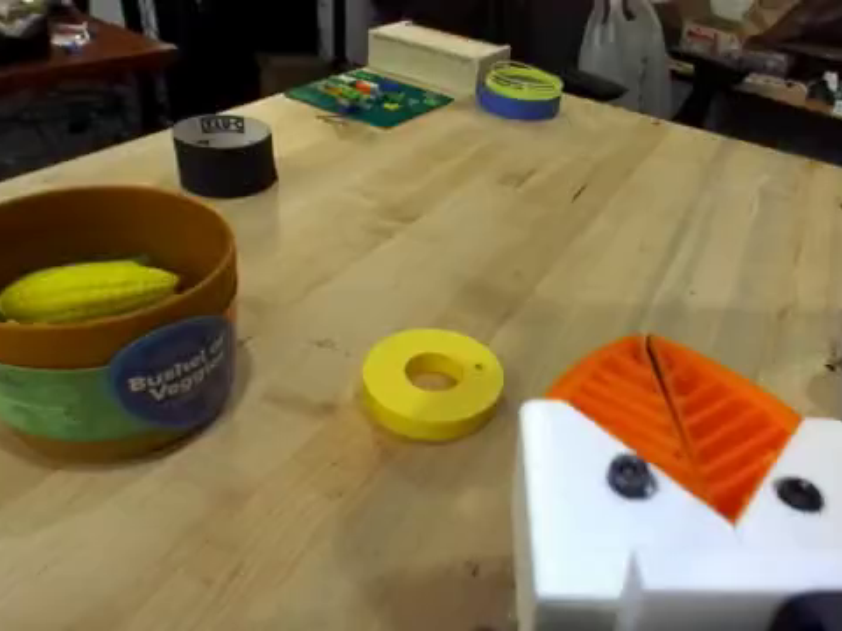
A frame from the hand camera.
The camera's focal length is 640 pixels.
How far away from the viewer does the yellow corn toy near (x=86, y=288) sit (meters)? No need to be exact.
0.34 m
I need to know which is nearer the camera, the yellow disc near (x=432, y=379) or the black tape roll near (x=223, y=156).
The yellow disc
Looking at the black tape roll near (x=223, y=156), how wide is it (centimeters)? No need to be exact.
8 cm
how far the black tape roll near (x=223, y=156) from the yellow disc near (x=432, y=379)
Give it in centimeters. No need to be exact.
31 cm
